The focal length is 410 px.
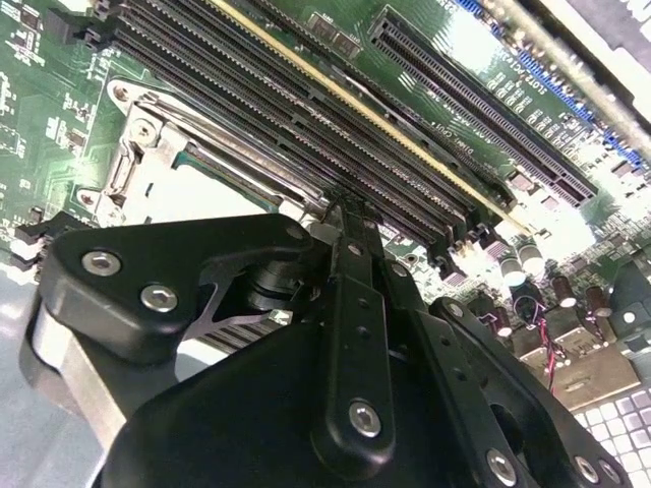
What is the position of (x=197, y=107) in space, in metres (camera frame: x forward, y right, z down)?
(0.138, -0.043, -0.046)

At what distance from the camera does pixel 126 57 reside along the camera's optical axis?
0.428 ft

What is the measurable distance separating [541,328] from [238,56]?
14.8 centimetres

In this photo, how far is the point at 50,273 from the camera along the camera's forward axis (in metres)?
0.07

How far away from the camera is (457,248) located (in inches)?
5.77

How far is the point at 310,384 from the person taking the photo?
7.2cm

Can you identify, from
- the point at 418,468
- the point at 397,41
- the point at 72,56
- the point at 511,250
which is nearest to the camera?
the point at 418,468

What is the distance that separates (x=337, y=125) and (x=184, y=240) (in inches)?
2.74

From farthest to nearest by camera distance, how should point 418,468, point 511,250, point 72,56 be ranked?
point 511,250 → point 72,56 → point 418,468

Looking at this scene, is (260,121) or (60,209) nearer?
(260,121)

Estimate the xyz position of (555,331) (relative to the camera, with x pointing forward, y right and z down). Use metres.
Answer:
(0.172, 0.100, 0.039)

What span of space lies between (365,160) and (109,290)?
0.10 meters

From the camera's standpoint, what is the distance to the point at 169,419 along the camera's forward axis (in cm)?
5.6

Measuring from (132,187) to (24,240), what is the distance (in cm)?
5.7

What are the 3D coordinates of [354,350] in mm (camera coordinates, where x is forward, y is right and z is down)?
(76, 6, 20)

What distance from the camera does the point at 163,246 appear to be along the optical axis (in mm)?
82

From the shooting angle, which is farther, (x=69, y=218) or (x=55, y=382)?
(x=69, y=218)

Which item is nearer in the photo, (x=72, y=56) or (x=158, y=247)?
(x=158, y=247)

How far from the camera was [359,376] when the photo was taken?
2.74 inches

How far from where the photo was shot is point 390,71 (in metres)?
0.12

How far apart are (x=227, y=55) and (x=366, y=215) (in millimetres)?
71

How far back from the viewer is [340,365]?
0.07 m

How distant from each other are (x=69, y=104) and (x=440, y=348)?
0.487ft
